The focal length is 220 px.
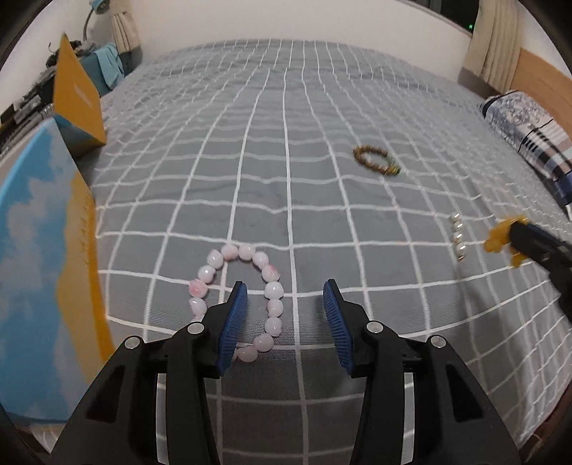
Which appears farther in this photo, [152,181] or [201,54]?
[201,54]

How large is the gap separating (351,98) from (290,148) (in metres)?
0.306

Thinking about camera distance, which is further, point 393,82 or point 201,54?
point 201,54

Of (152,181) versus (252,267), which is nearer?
(252,267)

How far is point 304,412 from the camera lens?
9.6 centimetres

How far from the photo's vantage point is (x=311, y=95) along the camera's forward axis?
401 mm

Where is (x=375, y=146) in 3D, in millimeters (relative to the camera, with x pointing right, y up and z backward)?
(122, 119, -260)

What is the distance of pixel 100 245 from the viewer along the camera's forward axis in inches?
5.82

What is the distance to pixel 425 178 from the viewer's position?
224mm

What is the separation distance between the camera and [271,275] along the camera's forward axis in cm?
14.6

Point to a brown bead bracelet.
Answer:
(375, 160)

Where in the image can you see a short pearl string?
(458, 241)

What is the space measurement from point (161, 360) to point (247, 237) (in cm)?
11.3

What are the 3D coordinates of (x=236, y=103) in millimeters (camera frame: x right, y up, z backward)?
(-88, 243, -346)

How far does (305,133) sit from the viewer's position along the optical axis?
0.859ft

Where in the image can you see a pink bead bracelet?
(274, 290)

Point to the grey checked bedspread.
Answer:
(286, 143)

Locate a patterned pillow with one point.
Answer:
(529, 132)

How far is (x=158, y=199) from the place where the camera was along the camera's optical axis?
179 millimetres

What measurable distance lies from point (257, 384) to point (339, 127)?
0.316 metres

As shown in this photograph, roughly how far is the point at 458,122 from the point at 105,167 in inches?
33.30

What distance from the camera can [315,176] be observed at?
0.207 metres
